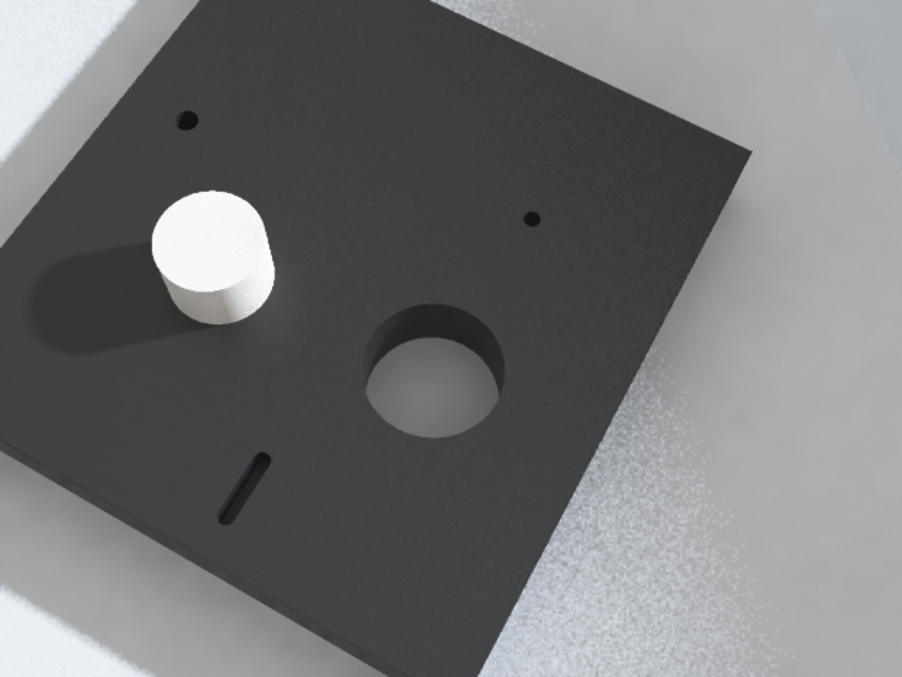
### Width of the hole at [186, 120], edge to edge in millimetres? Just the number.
6

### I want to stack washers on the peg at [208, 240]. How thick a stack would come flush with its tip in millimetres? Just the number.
18

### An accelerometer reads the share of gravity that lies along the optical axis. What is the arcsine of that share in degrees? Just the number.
67

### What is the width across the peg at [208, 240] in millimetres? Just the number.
26

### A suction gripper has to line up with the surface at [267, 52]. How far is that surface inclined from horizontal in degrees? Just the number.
0

